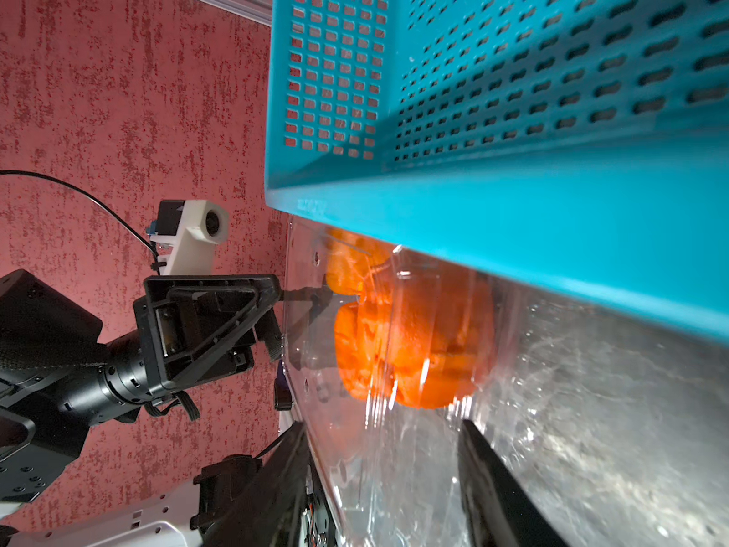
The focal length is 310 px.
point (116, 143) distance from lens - 56.9cm
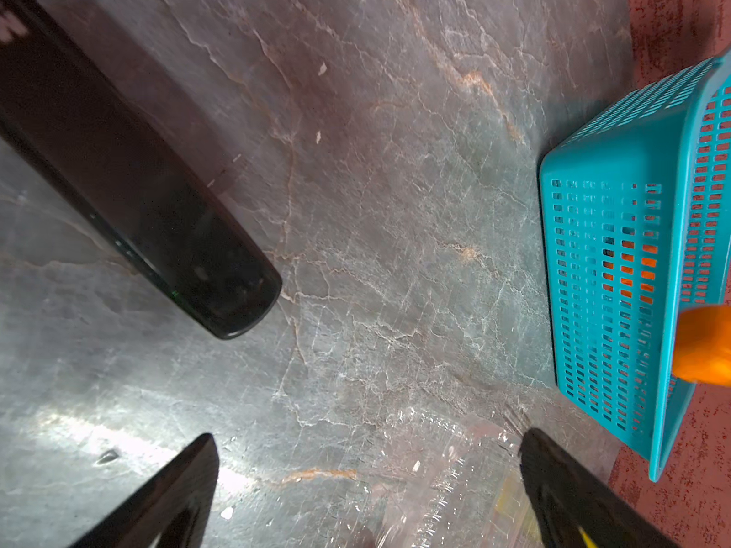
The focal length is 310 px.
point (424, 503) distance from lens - 25.8cm
